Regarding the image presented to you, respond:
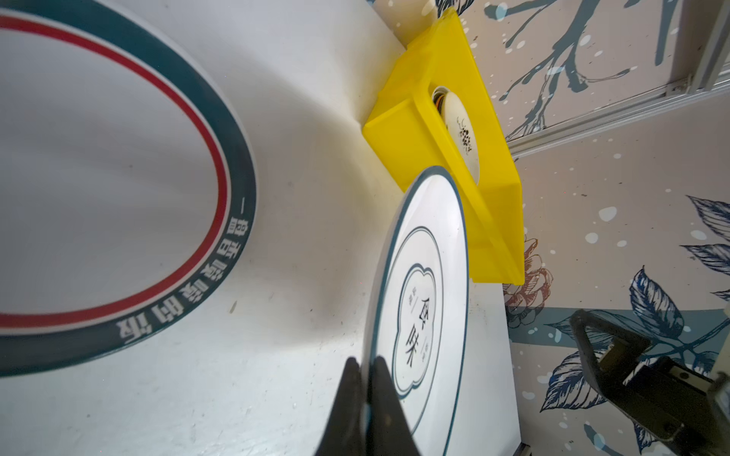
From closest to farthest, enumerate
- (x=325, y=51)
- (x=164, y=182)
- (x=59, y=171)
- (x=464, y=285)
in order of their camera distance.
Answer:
(x=59, y=171) → (x=164, y=182) → (x=464, y=285) → (x=325, y=51)

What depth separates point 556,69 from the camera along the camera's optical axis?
53.7 centimetres

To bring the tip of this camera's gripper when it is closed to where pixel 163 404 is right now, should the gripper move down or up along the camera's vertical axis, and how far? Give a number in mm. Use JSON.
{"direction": "down", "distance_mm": 46}

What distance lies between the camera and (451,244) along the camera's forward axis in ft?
0.645

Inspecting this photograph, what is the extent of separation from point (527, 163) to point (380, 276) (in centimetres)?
81.7

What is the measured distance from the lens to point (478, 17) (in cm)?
44.5

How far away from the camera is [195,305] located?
150mm

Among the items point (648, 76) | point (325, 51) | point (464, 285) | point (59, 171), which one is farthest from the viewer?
point (648, 76)

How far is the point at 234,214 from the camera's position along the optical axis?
18.1cm

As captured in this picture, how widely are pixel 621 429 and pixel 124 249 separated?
2.800 feet

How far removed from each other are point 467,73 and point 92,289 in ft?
1.684

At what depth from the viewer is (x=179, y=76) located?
16.9 cm

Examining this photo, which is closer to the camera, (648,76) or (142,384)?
(142,384)

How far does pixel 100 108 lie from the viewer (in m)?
0.144

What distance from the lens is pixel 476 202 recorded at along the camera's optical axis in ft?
1.092

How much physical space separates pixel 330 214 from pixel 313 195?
26 millimetres

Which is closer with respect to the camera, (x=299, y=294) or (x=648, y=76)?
(x=299, y=294)

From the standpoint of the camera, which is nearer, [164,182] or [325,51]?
[164,182]

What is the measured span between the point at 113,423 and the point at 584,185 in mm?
871

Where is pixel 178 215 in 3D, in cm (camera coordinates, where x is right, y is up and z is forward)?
(-12.0, 0.4, 16.6)

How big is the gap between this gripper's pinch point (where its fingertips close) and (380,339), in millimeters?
33

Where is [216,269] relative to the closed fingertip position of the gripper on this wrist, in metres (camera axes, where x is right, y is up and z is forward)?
(-0.093, 0.022, 0.070)

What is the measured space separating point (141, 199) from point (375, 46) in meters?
0.368

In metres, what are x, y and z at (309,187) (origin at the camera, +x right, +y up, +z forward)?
(-0.053, 0.032, 0.252)

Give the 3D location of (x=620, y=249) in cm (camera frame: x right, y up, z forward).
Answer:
(57.5, -5.7, 57.2)

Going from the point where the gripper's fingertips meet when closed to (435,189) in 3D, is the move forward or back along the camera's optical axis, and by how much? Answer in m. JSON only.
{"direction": "forward", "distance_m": 0.066}

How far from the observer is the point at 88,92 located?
0.141 m
